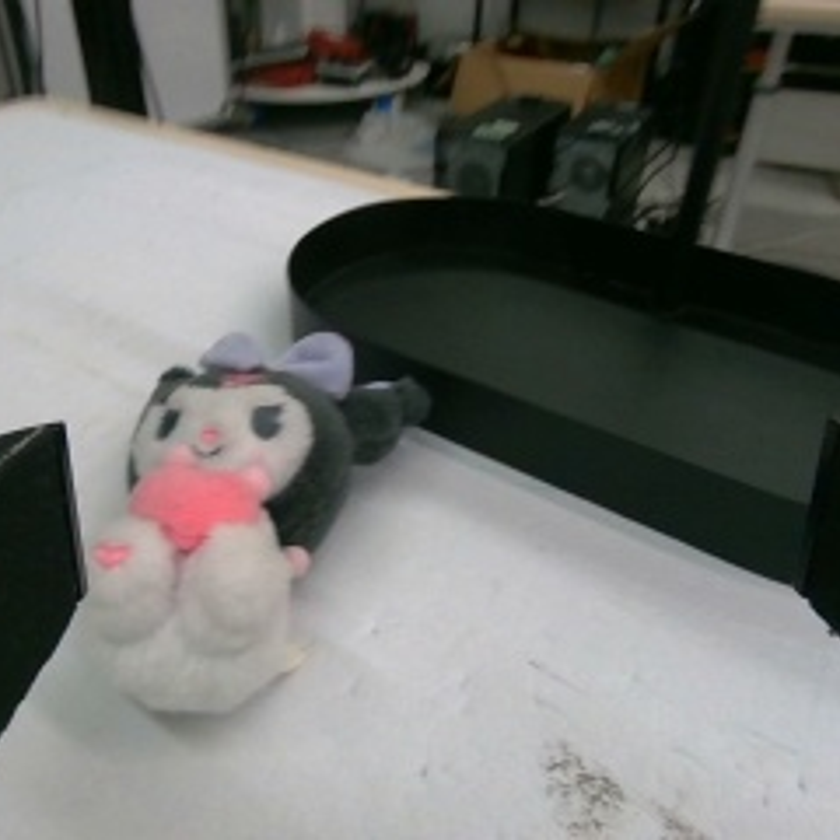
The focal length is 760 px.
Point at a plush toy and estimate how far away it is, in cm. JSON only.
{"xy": [257, 428], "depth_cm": 20.1}
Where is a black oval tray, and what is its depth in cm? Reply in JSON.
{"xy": [642, 365], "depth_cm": 31.6}
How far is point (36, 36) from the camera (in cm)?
128.9
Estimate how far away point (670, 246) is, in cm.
34.2
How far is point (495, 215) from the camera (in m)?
0.384
